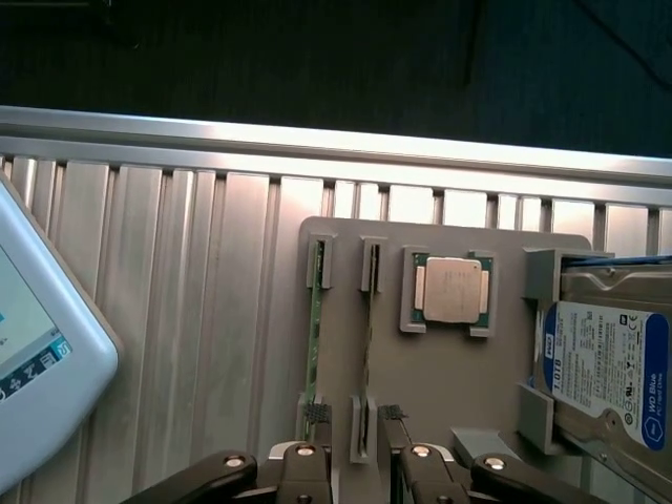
real distance the spot at pixel (364, 60) to the spot at pixel (550, 120) (mm) = 564
distance from the spot at pixel (407, 276) to the spot at pixel (610, 149) (mm) = 1217
nearer the camera, the spot at pixel (610, 149) or the spot at pixel (407, 276) = spot at pixel (407, 276)
